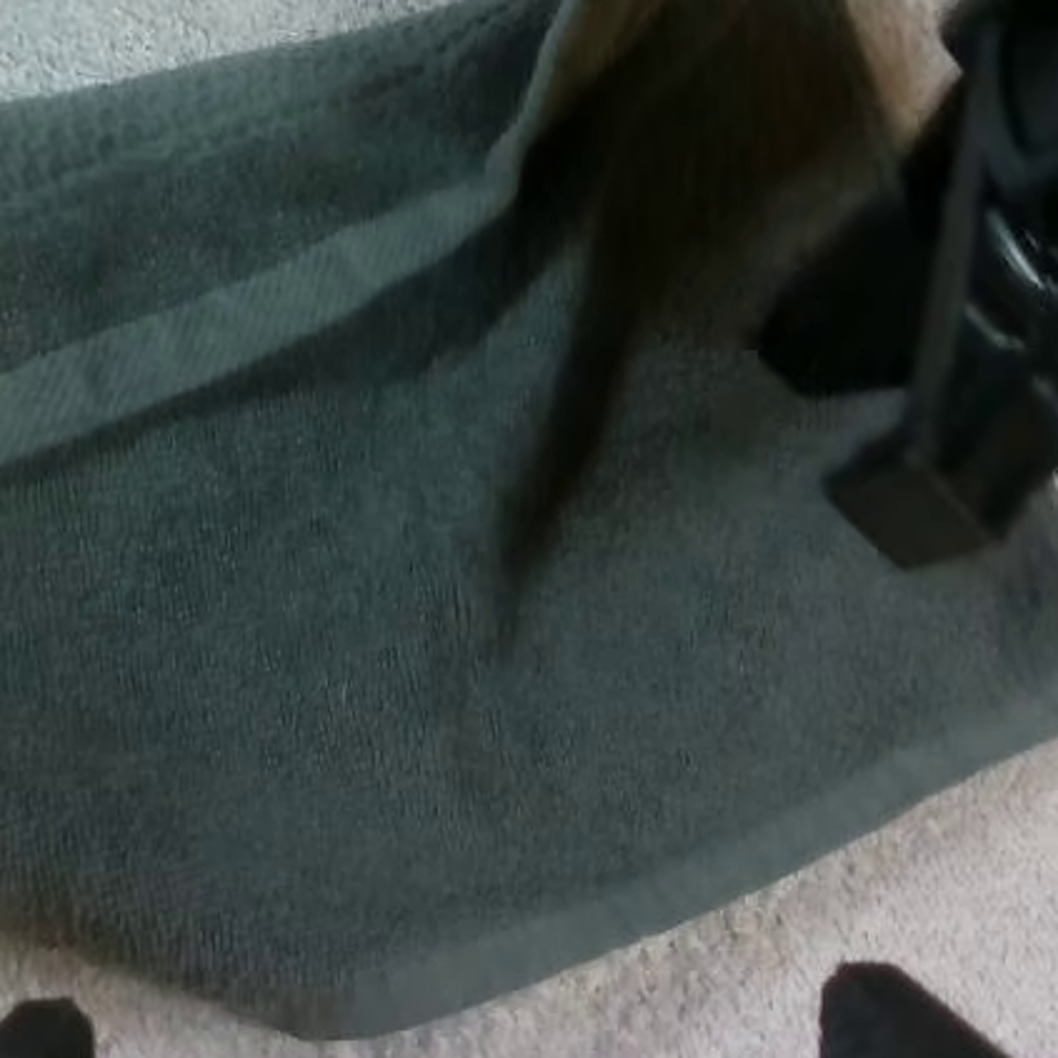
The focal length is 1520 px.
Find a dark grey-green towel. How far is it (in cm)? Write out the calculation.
Location: (288, 559)
Edge pixels: (231, 60), (525, 982)
Span in the image = √((525 - 231)² + (982 - 60)²) = 968 px
Actual span ≈ 17.9 cm
Distance from the camera = focal length · actual span / span in the image = 1520 · 17.9 / 968 = 28.1 cm
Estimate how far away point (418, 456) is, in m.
0.288
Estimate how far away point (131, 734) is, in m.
0.266
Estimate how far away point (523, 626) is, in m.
0.288
